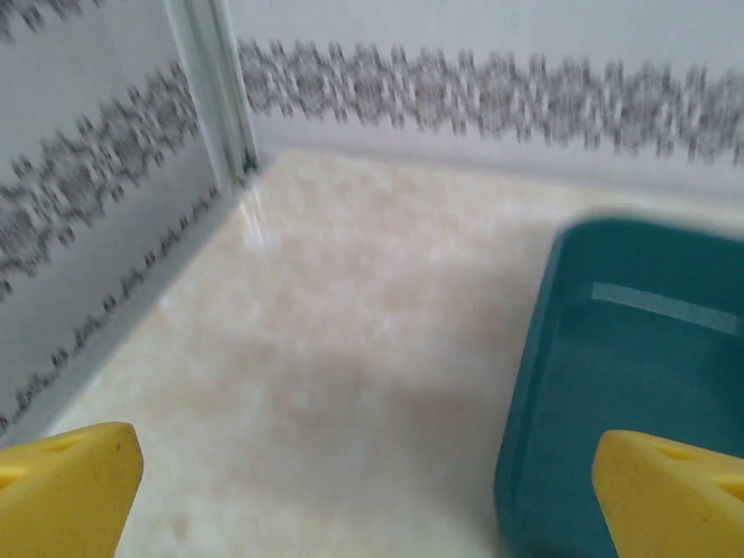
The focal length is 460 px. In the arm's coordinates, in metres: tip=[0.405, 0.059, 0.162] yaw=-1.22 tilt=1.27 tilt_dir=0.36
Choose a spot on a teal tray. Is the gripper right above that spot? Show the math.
Teal tray: at (634, 348)
Where the gripper would land: below the picture
Gap right in the picture ~ 0.171 m
Gap up in the picture ~ 0.142 m
Picture right, in the arm's axes = (cos(yaw), sin(yaw)) = (cos(-1.22), sin(-1.22)) = (0.344, -0.939)
Picture up, in the arm's axes = (-sin(yaw), cos(yaw)) = (0.939, 0.344)
Move = gap right * picture right + gap up * picture up = 0.171 * (0.344, -0.939) + 0.142 * (0.939, 0.344) = (0.192, -0.112) m
New position = tip + move = (0.405, 0.059) + (0.192, -0.112) = (0.597, -0.053) m
Distance to move = sqrt(0.192**2 + (-0.112)**2) = 0.222 m
Lined up (within 0.02 m)? 0.222 >= 0.02, so no
